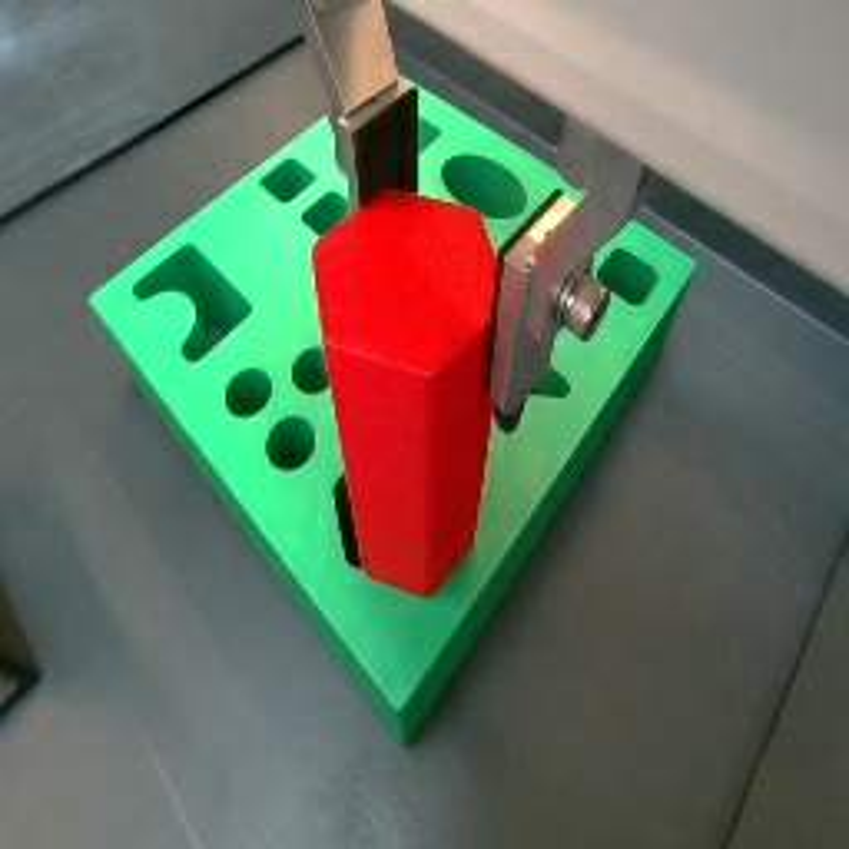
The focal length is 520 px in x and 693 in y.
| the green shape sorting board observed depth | 32 centimetres |
